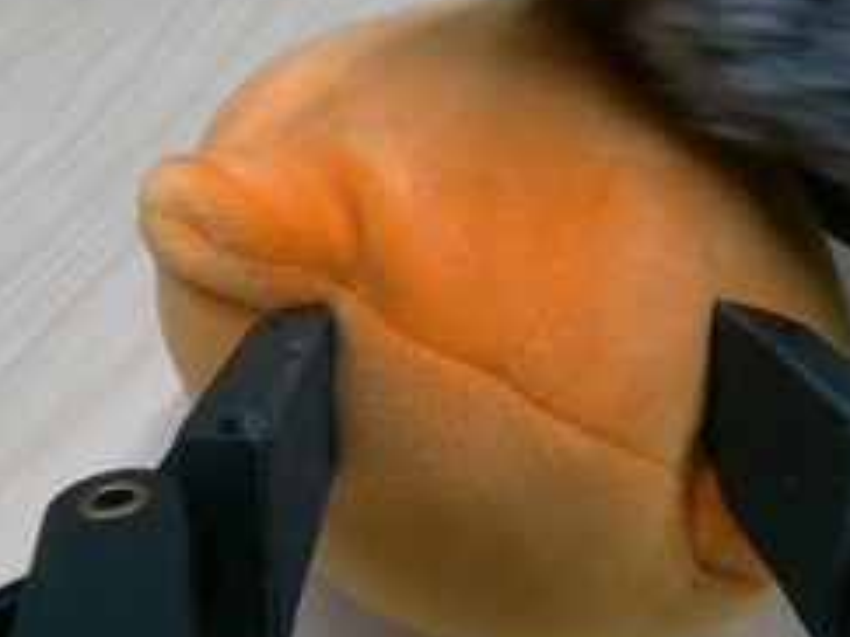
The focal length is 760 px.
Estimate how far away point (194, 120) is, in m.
0.28
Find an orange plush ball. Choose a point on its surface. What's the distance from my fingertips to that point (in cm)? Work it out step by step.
Where the fingertips would meet: at (519, 358), depth ≈ 11.4 cm
Orange plush ball: at (484, 323), depth ≈ 8.9 cm
Ahead = object depth - fingertip depth = 8.9 - 11.4 = -2.5 cm
Right of the fingertips ≈ -0.6 cm
Down from the fingertips ≈ -0.6 cm
Straight-line distance = √(ahead² + right² + down²) = √((-2.5)² + (-0.6)² + (-0.6)²) = 2.6 cm
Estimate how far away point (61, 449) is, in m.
0.19
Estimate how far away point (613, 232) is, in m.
0.09
